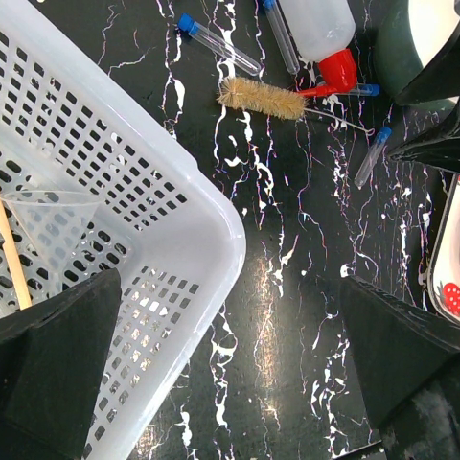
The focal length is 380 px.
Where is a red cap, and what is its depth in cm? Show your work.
Location: (337, 69)
Endpoints: (332, 54), (349, 91)
Apparent span = √((349 - 332)² + (91 - 54)²) = 41 px
Real span ≈ 4.0 cm
Distance = focal length × real span / apparent span = 380 × 4.0 / 41 = 37.1 cm
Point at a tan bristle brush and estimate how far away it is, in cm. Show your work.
Location: (240, 93)
Endpoints: (293, 119), (298, 94)
Apparent span = √((298 - 293)² + (119 - 94)²) = 25 px
Real span ≈ 2.4 cm
Distance = focal length × real span / apparent span = 380 × 2.4 / 25 = 36.5 cm
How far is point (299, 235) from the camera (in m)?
0.384
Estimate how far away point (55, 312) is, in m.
0.097
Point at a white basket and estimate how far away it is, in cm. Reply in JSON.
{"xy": [58, 125], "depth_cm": 23.0}
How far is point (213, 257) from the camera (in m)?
0.233
